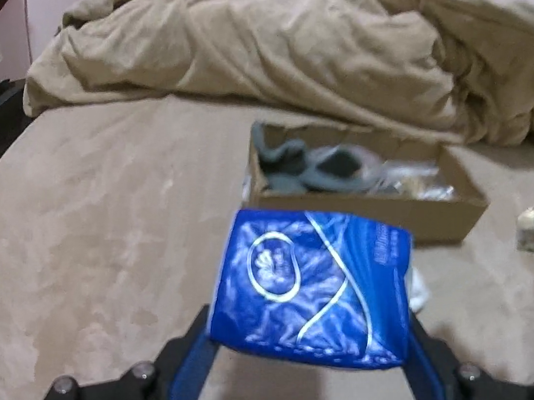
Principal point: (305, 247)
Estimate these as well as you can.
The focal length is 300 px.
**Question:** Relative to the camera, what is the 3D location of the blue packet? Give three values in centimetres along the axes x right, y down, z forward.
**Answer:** (0.2, 1.8, 10.3)

